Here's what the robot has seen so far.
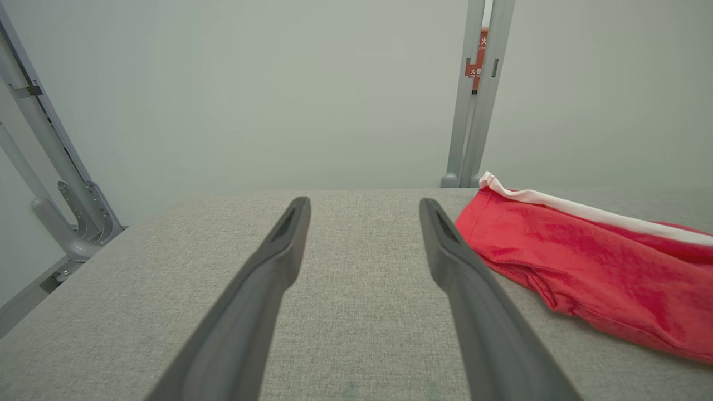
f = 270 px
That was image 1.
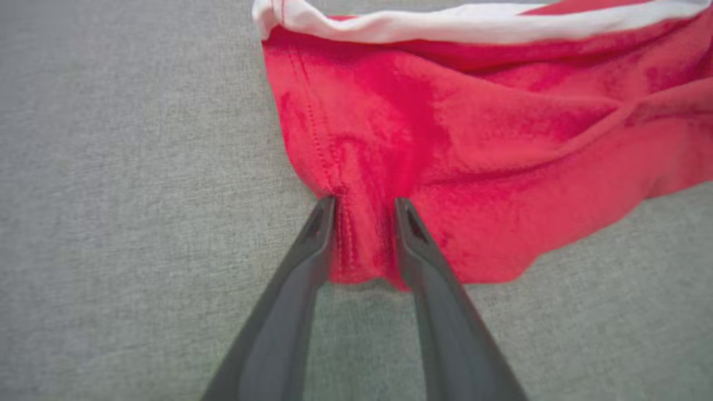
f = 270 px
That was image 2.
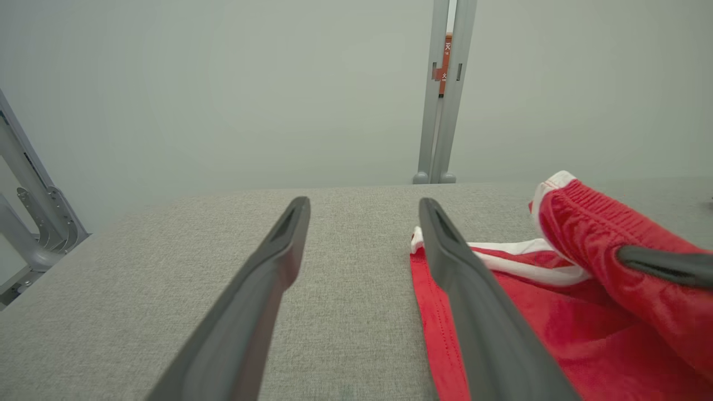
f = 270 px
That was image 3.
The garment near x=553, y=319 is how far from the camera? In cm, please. 19.1cm or so.
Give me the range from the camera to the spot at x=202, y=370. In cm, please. Looks like 4.9cm.
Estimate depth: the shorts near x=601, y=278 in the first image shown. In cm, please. Roughly 19.0cm.
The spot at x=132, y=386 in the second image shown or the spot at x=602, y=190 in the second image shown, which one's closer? That's the spot at x=132, y=386 in the second image shown.
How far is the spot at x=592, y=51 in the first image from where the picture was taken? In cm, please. The depth is 50.7cm.
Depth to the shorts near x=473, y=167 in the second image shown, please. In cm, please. Around 11.2cm.
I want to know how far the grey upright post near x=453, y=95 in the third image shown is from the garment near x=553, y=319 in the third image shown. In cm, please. It's about 52.2cm.
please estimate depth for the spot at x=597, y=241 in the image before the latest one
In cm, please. Looks like 11.8cm.
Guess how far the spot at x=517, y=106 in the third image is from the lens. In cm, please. 61.4cm or so.
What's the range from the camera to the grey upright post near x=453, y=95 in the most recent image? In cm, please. That's 60.6cm.
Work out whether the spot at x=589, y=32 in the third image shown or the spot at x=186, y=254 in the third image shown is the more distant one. The spot at x=589, y=32 in the third image shown, by depth.
